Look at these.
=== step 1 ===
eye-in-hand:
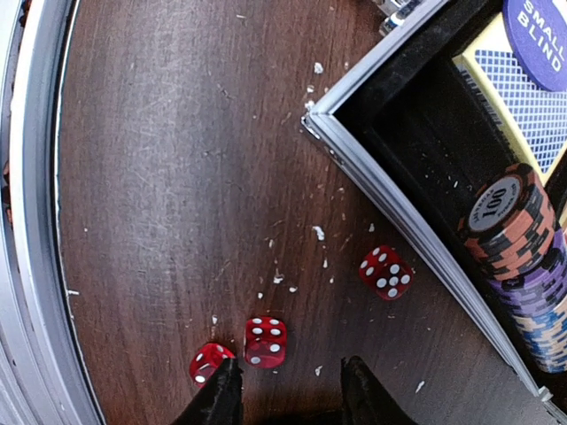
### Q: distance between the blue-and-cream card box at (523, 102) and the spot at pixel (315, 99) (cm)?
8.1 centimeters or so.

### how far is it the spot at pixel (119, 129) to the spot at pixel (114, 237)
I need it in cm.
That's roughly 4.3 centimeters.

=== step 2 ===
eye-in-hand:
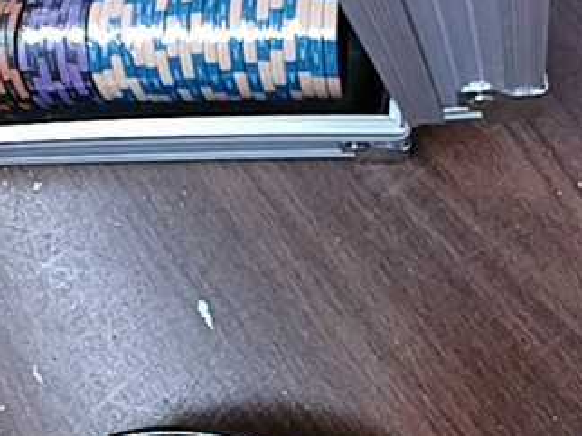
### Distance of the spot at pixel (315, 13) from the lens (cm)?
Roughly 14.2 centimeters.

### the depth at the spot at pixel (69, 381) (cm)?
The spot at pixel (69, 381) sits about 18.6 centimeters away.

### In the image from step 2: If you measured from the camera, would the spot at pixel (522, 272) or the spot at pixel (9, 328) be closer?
The spot at pixel (522, 272) sits closer.

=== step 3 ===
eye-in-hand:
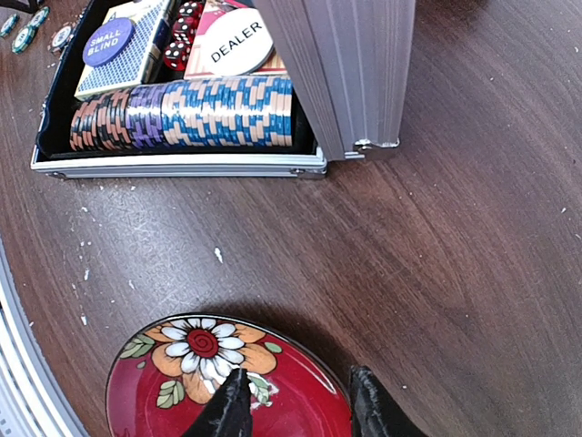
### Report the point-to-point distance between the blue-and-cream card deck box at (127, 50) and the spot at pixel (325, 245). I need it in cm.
About 19.0 centimeters, straight-line.

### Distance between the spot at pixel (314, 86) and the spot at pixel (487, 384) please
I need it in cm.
My estimate is 19.4 centimeters.

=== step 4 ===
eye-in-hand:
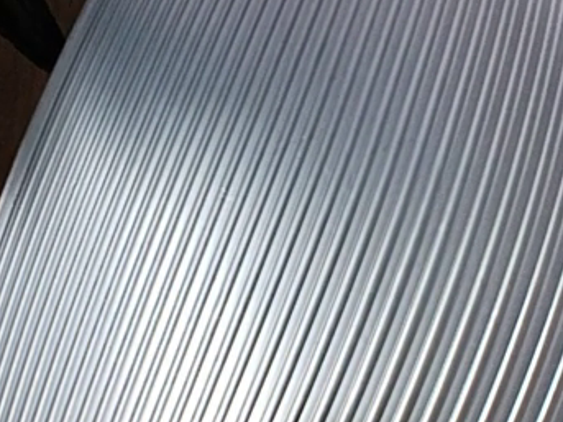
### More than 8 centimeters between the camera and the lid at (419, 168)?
Yes

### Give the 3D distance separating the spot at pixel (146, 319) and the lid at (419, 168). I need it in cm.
About 6.7 centimeters apart.

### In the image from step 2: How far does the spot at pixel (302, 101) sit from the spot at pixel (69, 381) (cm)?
Around 11.5 centimeters.

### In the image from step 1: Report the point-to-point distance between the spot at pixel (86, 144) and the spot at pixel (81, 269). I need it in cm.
That's roughly 5.4 centimeters.

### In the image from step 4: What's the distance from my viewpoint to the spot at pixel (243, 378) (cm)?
About 10.8 centimeters.

